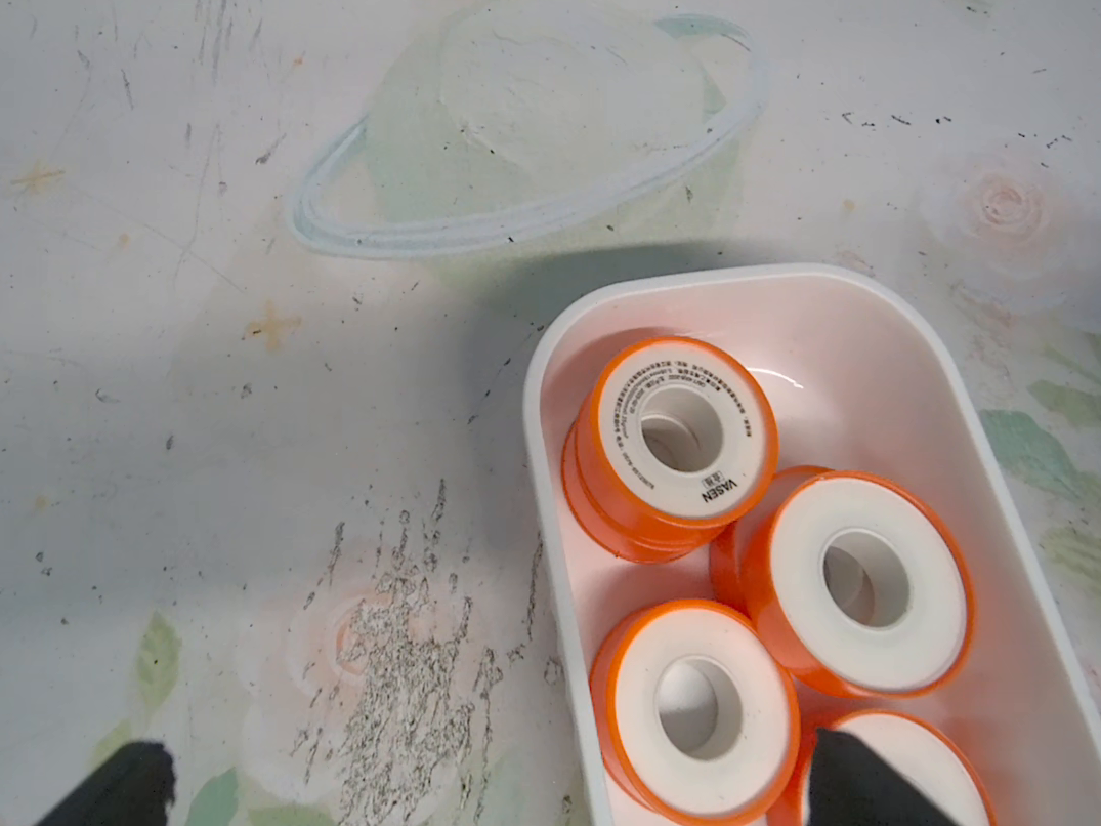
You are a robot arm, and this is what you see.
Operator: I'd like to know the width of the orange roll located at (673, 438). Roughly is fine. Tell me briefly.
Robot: That'd be about 7 cm.
